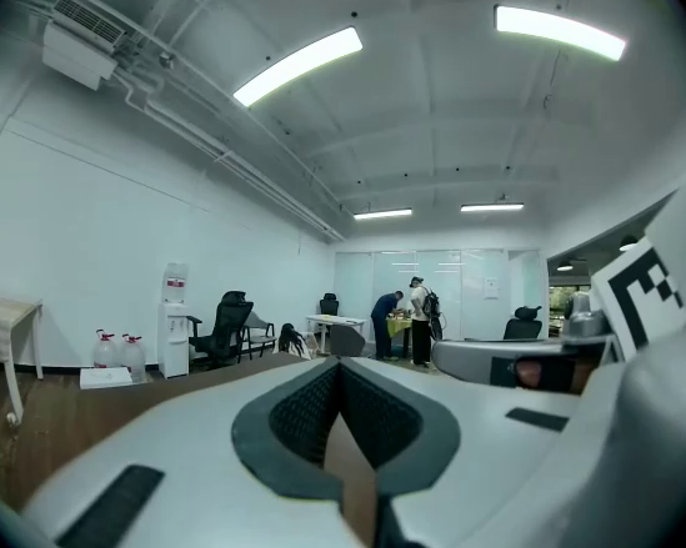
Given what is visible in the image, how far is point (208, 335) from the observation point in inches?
94.84

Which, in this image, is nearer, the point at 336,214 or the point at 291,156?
the point at 291,156

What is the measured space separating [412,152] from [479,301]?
368.2 cm

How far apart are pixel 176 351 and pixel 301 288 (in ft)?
9.883

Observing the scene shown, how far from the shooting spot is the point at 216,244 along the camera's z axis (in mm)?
2561

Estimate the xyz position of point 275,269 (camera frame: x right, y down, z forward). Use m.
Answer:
(-1.389, -0.095, 3.743)

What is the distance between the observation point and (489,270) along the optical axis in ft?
13.028

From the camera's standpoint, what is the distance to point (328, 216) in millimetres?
5220

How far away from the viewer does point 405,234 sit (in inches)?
193.03

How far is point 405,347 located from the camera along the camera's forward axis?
3.795 meters

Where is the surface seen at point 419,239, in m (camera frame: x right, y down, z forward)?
(2.020, -0.911, 4.740)

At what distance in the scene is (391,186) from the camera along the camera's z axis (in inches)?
159.84

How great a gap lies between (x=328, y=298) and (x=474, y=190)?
482.4cm

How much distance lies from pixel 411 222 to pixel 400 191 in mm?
949

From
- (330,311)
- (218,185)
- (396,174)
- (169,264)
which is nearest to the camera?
(169,264)

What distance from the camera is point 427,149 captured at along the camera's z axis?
301.0cm

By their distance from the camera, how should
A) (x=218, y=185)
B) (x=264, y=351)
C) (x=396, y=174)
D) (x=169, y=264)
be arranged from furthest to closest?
(x=396, y=174), (x=264, y=351), (x=218, y=185), (x=169, y=264)

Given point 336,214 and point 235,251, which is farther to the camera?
point 336,214

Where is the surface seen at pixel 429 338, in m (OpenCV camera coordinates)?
(1.603, 1.223, 3.280)

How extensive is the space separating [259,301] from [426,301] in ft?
10.231

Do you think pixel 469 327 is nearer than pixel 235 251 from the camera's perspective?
No

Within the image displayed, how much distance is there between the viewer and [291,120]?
8.513 feet

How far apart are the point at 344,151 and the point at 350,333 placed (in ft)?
11.121
